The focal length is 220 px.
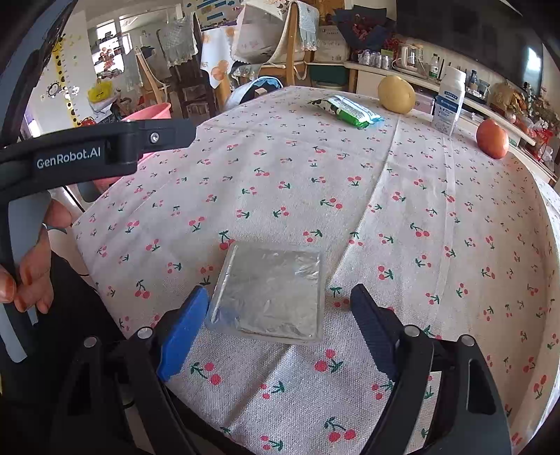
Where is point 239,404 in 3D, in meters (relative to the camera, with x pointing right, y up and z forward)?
(-0.022, -0.089, 0.083)

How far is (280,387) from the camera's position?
8.9cm

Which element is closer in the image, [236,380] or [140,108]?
[236,380]

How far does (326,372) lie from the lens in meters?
0.093

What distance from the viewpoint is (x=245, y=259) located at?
0.135 m

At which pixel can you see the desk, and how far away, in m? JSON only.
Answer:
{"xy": [385, 209], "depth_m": 0.165}

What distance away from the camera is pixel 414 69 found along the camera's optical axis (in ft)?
2.866

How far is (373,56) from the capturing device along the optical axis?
92.1cm

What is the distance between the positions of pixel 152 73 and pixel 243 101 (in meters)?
1.483

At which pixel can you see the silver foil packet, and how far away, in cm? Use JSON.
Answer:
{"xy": [270, 292], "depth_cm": 11.6}

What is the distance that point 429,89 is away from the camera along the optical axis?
2.942 ft

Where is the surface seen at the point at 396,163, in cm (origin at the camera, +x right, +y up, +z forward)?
(12.9, 7.6, 21.0)

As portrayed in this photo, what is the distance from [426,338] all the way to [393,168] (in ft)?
0.629

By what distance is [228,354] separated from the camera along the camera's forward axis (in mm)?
102

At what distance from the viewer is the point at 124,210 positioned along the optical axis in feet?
0.629

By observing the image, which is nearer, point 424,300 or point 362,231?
point 424,300

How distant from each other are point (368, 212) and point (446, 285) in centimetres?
8.5

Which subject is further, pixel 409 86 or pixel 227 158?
pixel 409 86

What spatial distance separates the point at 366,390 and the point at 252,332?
69 millimetres
